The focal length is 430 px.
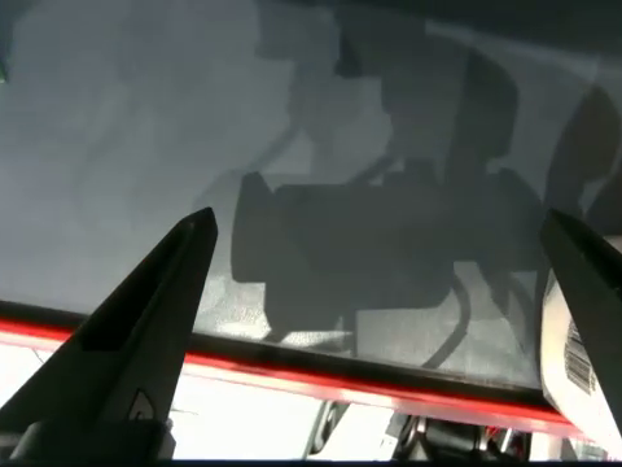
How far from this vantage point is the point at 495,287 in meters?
0.162

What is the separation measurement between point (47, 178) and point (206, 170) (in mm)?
59

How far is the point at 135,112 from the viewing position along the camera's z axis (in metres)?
0.166

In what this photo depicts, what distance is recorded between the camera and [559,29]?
0.159m

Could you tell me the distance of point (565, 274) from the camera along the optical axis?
0.354 ft

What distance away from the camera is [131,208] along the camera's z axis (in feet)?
0.546

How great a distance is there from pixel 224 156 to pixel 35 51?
0.078m

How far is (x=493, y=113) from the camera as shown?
16.0cm

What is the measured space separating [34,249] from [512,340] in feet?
0.612

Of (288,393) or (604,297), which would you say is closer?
(604,297)

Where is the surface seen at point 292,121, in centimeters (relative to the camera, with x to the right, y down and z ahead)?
(-0.6, -4.2, 16.3)

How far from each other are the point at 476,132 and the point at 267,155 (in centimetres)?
8.1

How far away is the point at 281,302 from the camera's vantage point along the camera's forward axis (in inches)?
6.47

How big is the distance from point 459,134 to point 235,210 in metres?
0.091

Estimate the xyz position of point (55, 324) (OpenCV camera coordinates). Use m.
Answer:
(-0.095, 0.035, 0.169)

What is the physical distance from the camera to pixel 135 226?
166mm

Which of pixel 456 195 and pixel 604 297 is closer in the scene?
pixel 604 297

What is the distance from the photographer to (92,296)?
0.550ft

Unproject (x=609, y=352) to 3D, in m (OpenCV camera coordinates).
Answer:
(0.067, 0.026, 0.088)

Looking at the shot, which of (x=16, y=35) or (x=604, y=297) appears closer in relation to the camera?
(x=604, y=297)

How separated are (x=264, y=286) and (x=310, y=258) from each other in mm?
20
